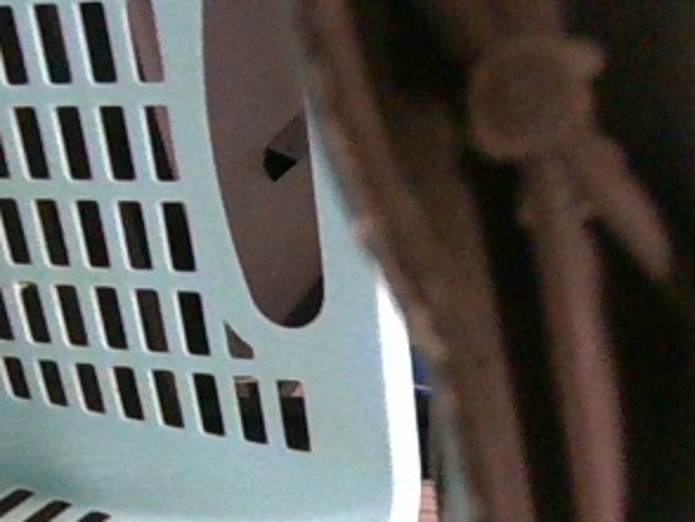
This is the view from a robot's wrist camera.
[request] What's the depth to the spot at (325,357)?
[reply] Approximately 26.4 centimeters.
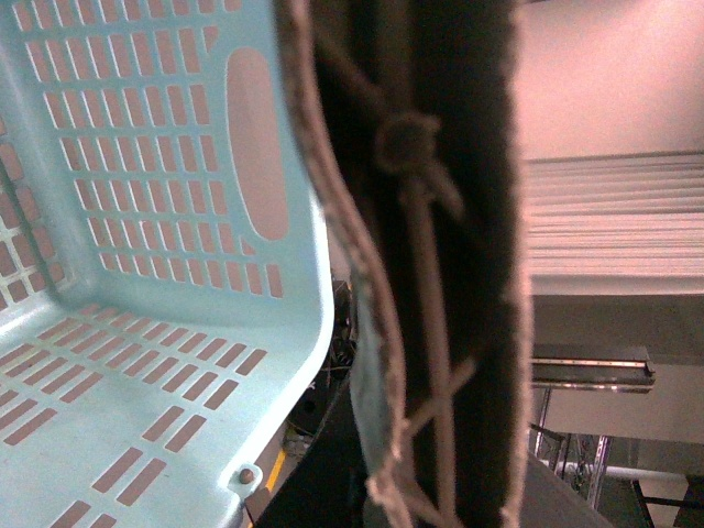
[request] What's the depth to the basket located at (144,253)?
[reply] Approximately 29.8 centimeters.
